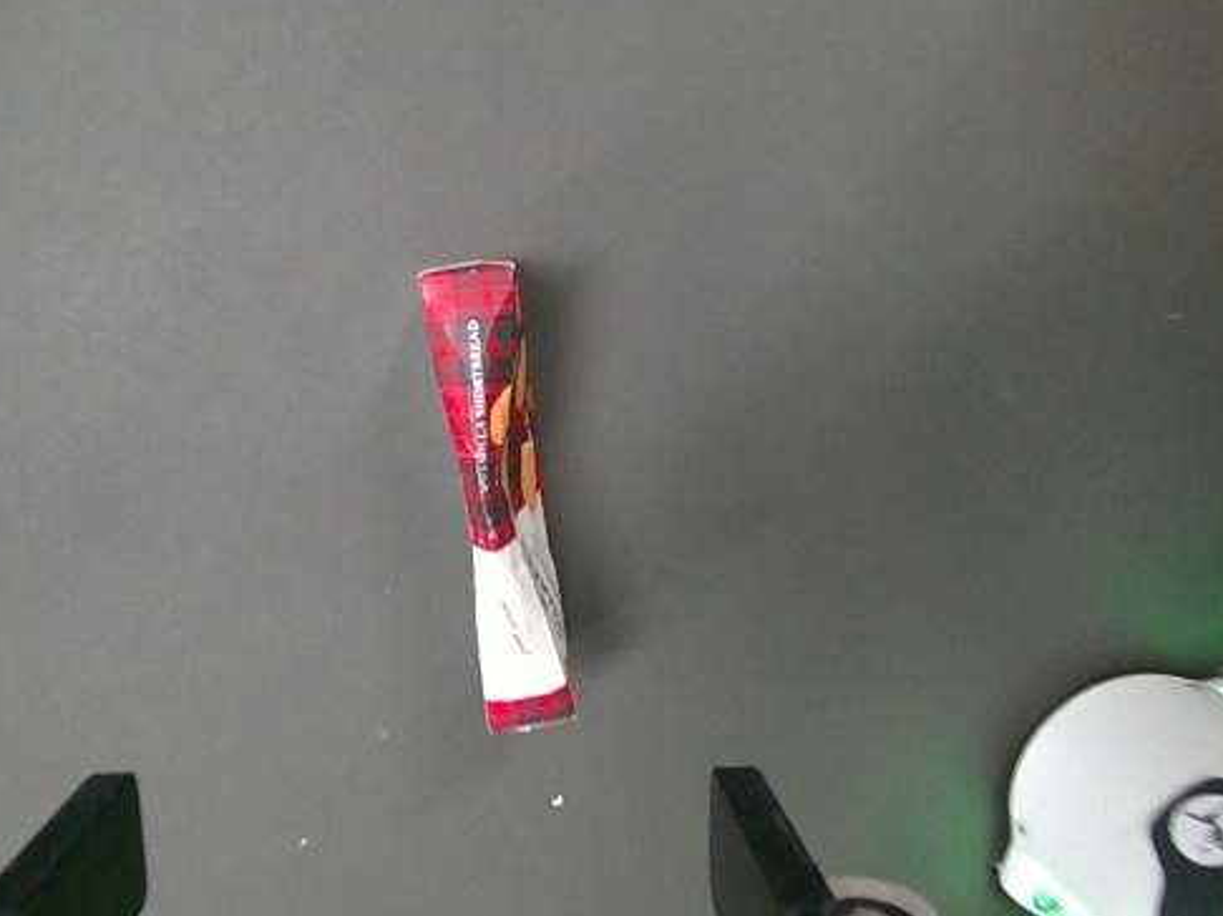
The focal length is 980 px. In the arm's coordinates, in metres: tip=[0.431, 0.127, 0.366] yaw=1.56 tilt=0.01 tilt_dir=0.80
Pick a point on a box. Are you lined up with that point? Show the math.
Box: at (502, 491)
Where the gripper would land: (453, 480)
Offset right in the image ≈ 0.021 m
Offset up in the image ≈ -0.005 m
Image right, in the arm's axes = (cos(yaw), sin(yaw)) = (cos(1.56), sin(1.56)) = (0.011, 1.000)
Image up, in the arm's axes = (-sin(yaw), cos(yaw)) = (-1.000, 0.011)
Move = offset right × image right + offset up × image up = 0.021 × (0.011, 1.000) + (-0.005) × (-1.000, 0.011) = (0.005, 0.021) m
Target = tip + move = (0.431, 0.127) + (0.005, 0.021) = (0.436, 0.148) m
Distance to move = √(0.005² + 0.021²) = 0.022 m
Lined up (within 0.02 m)? 0.022 ≥ 0.02, so no
